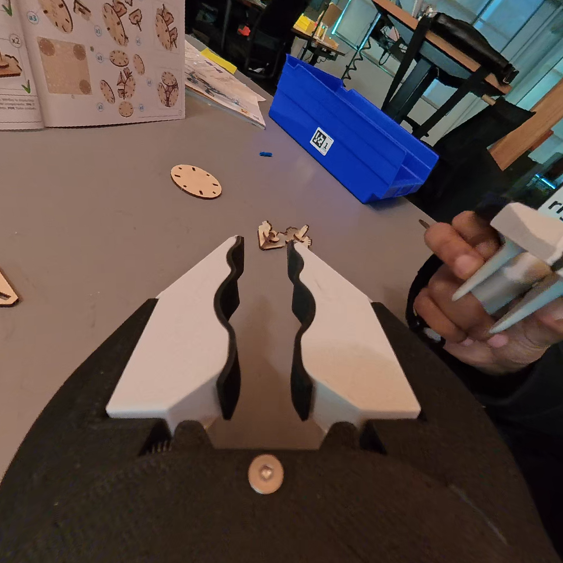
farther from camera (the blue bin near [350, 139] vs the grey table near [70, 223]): the blue bin
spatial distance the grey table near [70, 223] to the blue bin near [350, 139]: 17 inches
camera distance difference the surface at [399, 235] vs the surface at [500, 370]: 10 inches
